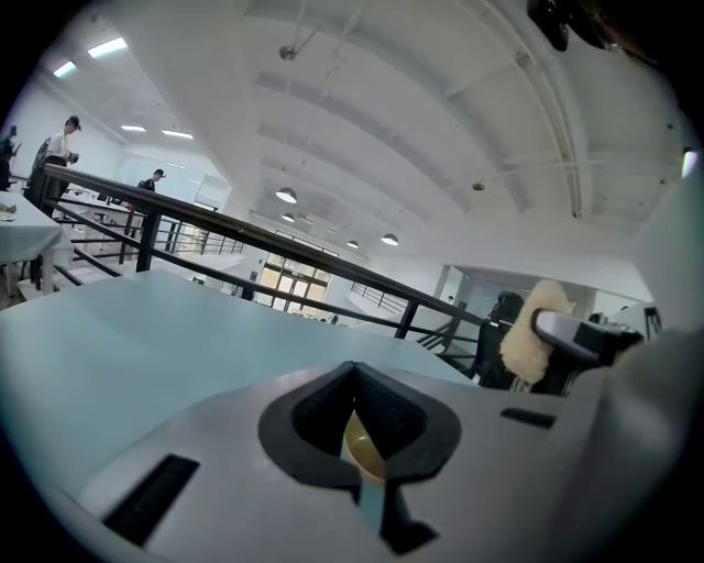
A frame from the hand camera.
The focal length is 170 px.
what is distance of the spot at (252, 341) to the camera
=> 1.1 feet.
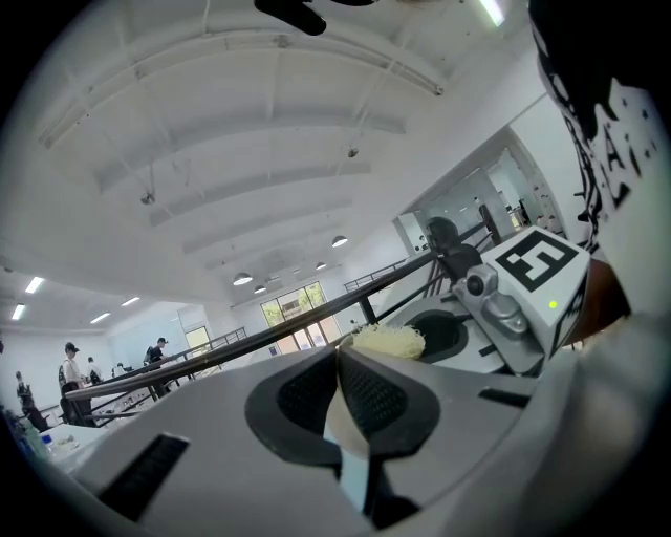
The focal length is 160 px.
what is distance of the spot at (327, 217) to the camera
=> 17.9 feet.
